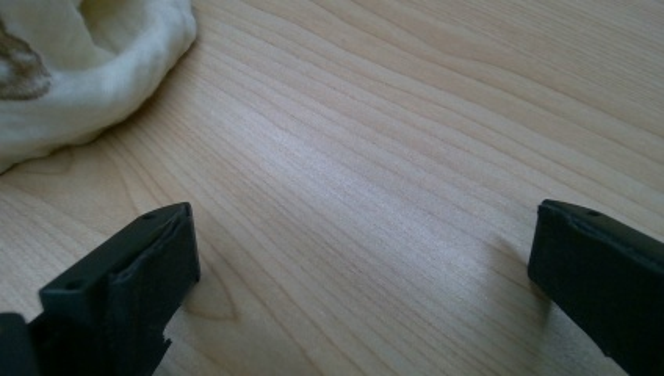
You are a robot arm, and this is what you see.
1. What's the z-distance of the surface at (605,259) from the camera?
6.4 cm
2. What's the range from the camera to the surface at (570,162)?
11.2 cm
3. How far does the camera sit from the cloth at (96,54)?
11.0 cm
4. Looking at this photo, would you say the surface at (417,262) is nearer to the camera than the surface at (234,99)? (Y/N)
Y
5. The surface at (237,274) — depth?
9.6 cm
